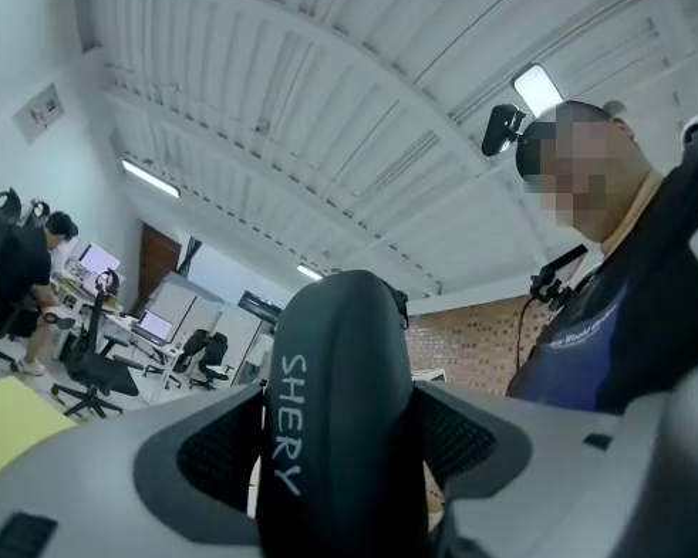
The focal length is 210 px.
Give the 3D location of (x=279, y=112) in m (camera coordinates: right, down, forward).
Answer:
(-0.614, -1.520, 1.589)

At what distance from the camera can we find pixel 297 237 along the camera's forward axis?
3.319m

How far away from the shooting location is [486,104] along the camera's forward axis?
1090 millimetres

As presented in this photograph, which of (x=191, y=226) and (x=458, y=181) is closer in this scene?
(x=458, y=181)

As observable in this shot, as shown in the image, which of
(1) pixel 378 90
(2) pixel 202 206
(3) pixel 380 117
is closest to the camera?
(1) pixel 378 90

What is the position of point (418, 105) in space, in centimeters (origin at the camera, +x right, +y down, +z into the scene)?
(45.9, -109.9, 111.3)

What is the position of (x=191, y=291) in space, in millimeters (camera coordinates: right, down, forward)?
(-3376, 289, 3921)

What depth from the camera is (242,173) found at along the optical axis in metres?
2.382

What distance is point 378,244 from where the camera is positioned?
2719mm

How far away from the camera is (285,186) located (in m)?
2.224

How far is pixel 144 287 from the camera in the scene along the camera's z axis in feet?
15.199

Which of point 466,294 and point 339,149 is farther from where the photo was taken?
point 466,294

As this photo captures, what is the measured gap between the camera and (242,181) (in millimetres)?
2508

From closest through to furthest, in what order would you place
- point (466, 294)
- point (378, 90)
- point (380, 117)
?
point (378, 90) < point (380, 117) < point (466, 294)

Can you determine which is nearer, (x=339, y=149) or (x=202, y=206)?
(x=339, y=149)

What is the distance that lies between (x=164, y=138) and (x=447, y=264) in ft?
14.150

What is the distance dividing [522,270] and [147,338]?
13.302 ft

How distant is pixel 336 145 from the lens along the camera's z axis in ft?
5.817

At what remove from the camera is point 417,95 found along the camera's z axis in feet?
3.529

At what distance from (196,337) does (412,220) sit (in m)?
3.369

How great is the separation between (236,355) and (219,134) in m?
4.031

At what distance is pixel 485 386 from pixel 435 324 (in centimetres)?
110.2

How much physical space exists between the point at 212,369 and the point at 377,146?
4.281 metres
